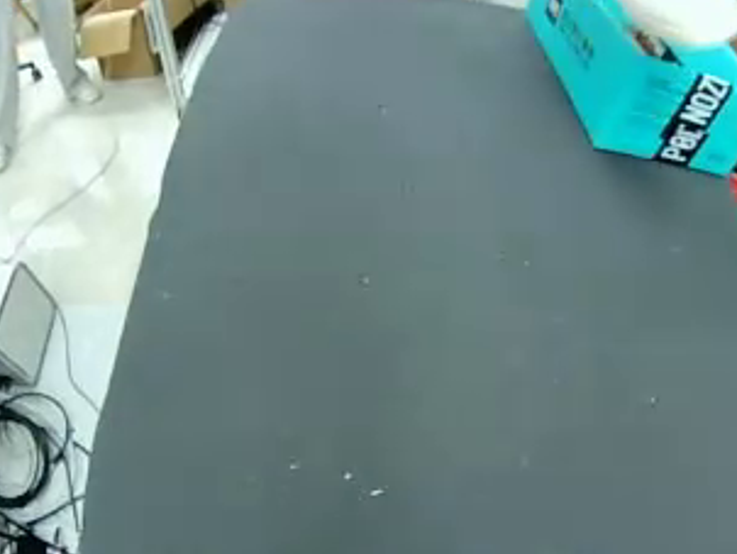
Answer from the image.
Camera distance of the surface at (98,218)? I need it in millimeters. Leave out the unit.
1434
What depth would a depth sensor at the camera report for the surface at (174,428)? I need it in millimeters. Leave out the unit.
349
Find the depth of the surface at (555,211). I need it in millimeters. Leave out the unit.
495
